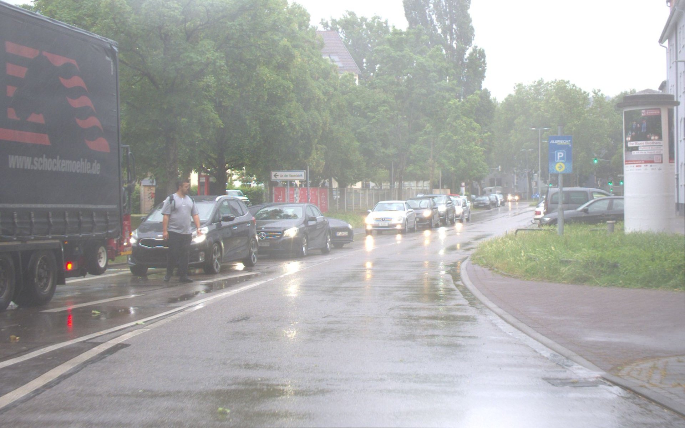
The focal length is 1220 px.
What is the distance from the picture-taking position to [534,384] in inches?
402

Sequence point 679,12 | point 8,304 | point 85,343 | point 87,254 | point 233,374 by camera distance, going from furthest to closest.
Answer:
1. point 87,254
2. point 8,304
3. point 85,343
4. point 233,374
5. point 679,12

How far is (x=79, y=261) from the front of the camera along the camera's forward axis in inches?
764

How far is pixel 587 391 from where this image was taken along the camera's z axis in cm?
1001

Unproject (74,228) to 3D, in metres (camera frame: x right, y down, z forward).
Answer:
(-3.84, 0.26, 17.65)

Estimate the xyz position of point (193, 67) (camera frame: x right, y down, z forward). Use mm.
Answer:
(-3909, -3771, 32577)

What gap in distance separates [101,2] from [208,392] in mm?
24791

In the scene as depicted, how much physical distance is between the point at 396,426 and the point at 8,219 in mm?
9189

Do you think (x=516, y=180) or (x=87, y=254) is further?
(x=87, y=254)

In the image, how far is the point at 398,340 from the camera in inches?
513

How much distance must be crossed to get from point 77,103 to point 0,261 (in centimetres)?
321

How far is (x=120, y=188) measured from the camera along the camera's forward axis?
19295mm

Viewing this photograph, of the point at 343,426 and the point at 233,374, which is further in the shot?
the point at 233,374

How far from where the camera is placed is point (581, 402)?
375 inches

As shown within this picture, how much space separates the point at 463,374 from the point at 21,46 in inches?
336

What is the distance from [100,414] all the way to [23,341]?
4.59 metres

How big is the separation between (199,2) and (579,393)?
25408 millimetres

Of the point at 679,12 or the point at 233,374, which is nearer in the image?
the point at 679,12

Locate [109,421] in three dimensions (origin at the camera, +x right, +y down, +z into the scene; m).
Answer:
(-1.52, 1.38, 8.02)

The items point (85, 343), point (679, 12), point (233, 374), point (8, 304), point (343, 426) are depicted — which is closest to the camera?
point (343, 426)

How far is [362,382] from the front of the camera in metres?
10.1

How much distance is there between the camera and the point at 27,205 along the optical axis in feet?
53.8

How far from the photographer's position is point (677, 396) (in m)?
9.51
